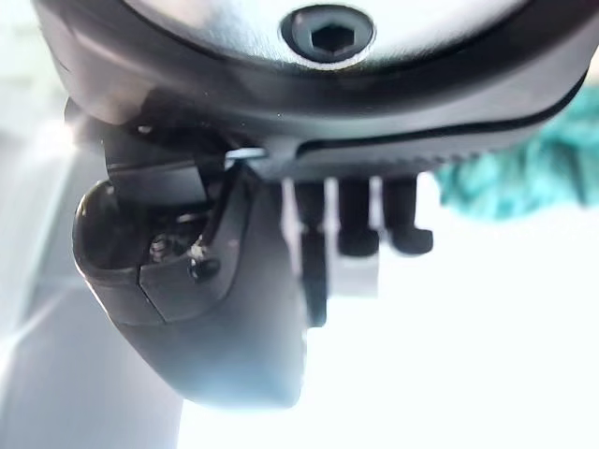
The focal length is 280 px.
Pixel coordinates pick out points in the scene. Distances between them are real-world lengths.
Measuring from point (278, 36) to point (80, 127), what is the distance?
0.048m

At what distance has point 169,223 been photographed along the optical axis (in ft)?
0.189

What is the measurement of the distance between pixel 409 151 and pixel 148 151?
0.055 metres

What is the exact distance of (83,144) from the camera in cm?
6.6

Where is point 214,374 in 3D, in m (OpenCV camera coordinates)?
(-0.022, 0.036, 0.069)

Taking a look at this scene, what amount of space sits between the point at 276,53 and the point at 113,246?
48 mm

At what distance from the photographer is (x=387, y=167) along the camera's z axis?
7.5 cm

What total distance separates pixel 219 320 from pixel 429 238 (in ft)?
0.269

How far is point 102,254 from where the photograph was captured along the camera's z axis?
55 mm

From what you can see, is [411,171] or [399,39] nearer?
[399,39]

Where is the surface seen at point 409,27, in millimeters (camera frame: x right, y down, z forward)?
(16, -32, 45)

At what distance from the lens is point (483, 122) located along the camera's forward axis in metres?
0.058

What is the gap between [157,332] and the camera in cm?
5.9

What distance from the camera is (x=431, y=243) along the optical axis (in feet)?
0.350

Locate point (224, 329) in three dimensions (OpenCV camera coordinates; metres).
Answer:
(-0.017, 0.022, 0.061)

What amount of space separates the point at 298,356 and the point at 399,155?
67mm

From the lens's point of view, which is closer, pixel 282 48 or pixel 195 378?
pixel 282 48

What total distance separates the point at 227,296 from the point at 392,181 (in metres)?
0.072

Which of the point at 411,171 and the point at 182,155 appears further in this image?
the point at 411,171

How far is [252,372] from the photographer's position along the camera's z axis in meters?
0.074

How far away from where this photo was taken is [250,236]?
0.204 feet
